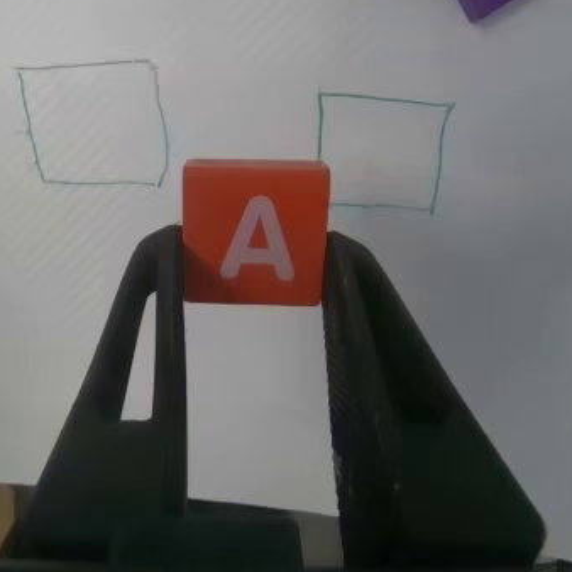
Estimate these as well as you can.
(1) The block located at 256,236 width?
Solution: 3.0 cm
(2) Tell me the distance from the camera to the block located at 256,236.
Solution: 11.6 cm
